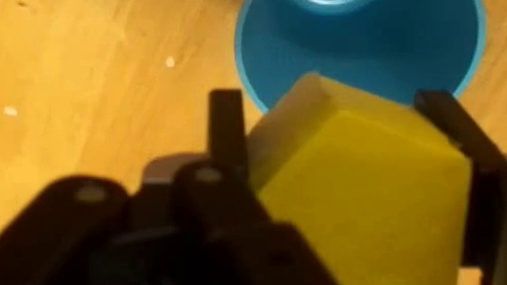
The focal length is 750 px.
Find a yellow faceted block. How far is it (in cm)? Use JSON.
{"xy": [358, 170], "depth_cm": 13.5}
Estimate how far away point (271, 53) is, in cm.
26.6
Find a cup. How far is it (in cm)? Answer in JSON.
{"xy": [363, 6], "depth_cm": 30.6}
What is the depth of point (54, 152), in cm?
37.2
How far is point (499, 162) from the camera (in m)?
0.133
